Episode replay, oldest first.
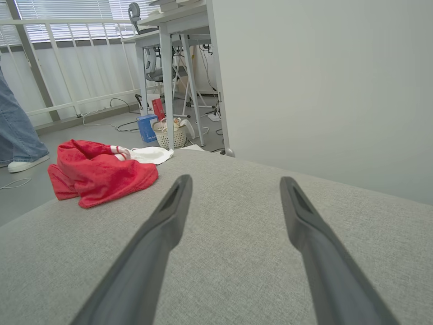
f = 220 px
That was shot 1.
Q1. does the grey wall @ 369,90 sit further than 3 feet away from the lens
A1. no

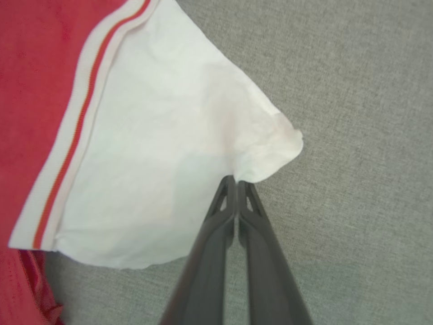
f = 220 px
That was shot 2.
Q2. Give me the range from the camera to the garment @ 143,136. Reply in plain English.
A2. Roughly 0.4 feet from the viewpoint.

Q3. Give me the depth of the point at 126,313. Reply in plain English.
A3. The camera is 0.4 feet from the point at 126,313.

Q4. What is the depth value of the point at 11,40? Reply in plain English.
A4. Depth: 0.4 feet.

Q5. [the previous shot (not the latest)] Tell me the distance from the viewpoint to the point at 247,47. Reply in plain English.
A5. Maybe 1.9 feet.

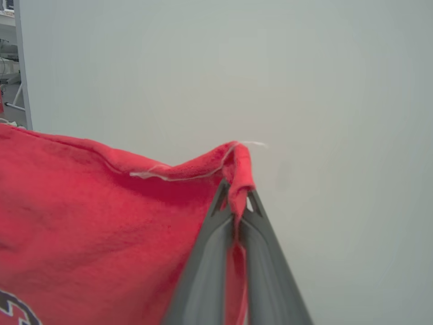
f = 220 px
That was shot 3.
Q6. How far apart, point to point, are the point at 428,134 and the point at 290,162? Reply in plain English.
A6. About 0.6 feet, straight-line.

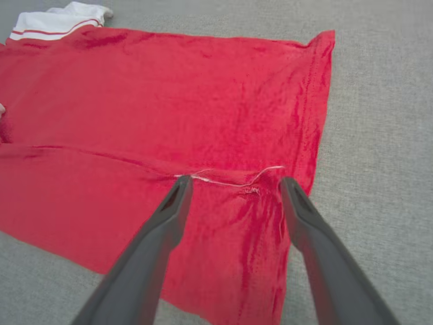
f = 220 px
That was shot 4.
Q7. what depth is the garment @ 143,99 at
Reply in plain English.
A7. Its depth is about 0.7 feet.

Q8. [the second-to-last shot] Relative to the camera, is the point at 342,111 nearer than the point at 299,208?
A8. yes

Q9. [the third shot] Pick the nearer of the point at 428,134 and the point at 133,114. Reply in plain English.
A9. The point at 428,134 sits closer.

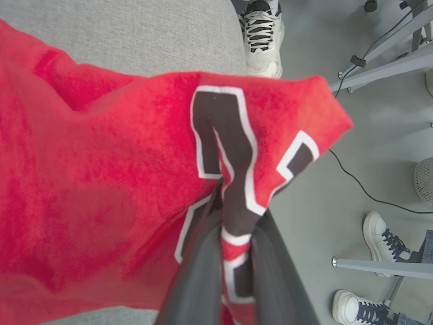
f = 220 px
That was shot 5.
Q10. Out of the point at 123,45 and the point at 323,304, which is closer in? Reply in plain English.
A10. The nearer one is the point at 123,45.

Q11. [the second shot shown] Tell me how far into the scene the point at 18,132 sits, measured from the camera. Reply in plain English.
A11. The camera is 0.4 feet from the point at 18,132.

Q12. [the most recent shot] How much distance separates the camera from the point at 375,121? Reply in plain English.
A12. The camera is 3.5 feet from the point at 375,121.

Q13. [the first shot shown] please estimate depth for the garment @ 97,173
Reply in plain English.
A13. Maybe 1.2 feet.

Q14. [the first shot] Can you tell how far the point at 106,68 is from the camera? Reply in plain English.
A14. Looks like 8.3 feet.

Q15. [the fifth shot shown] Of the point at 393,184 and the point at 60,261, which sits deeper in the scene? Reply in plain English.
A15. The point at 393,184 is the farther one.

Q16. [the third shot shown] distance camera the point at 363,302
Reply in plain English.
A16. I'd say 1.3 feet.

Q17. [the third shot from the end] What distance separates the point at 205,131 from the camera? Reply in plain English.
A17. 1.3 feet.

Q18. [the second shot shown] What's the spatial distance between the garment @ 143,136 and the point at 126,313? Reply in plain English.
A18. Straight line: 0.3 feet.

